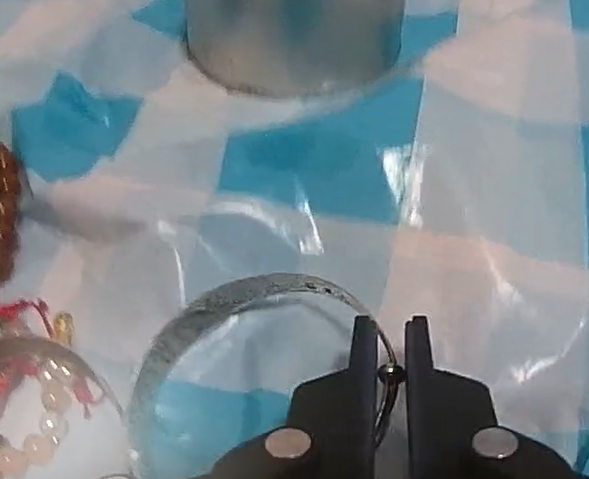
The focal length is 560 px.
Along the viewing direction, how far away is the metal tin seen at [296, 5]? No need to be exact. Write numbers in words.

seven inches

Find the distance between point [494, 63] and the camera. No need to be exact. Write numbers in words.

seven inches

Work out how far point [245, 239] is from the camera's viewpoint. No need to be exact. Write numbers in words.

six inches

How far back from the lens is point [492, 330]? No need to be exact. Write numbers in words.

five inches

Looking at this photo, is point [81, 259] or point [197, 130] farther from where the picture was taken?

point [197, 130]

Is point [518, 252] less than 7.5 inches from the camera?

yes

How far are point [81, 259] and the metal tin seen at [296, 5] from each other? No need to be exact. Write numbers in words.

four inches

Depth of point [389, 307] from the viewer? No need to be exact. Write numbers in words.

six inches

